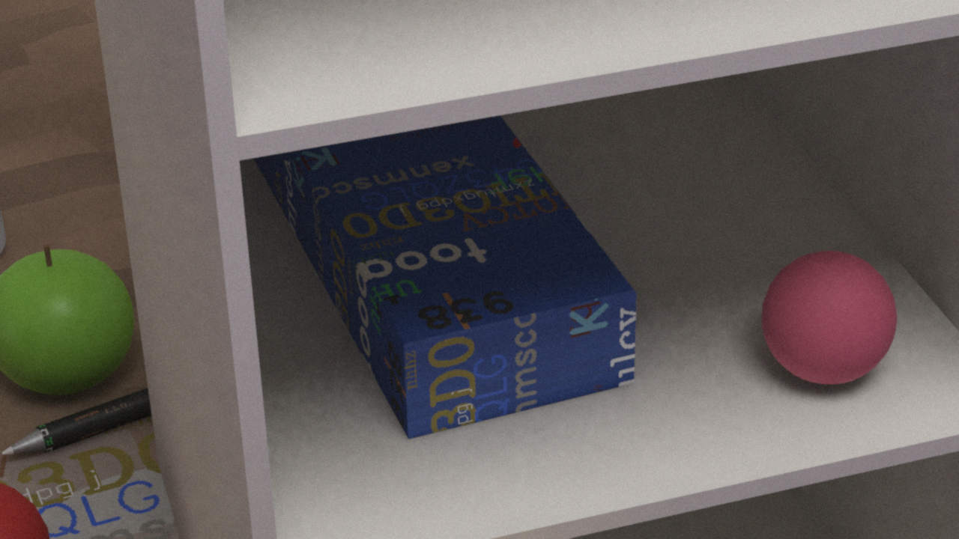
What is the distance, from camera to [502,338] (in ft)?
2.137

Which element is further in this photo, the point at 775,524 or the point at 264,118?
the point at 775,524

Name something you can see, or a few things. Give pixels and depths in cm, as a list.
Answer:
- marker (85, 424): 90.8 cm
- box (458, 272): 67.1 cm

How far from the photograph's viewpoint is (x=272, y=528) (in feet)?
1.947

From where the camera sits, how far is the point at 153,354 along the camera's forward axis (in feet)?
2.679

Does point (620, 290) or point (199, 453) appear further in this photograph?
point (199, 453)

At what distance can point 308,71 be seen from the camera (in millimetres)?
549

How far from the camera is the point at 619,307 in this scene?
0.662 m

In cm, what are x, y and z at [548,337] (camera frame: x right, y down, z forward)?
(2.1, 2.1, 65.8)

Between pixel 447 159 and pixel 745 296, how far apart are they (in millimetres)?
113

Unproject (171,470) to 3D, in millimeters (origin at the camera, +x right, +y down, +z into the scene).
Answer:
(-123, 80, 837)

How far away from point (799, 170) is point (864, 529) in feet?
0.468

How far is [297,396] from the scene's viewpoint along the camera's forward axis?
68.0 centimetres

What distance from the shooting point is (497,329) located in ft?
2.128

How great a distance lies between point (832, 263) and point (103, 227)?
0.497 m

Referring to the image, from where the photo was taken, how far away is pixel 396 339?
646mm

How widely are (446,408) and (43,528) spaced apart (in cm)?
22.7
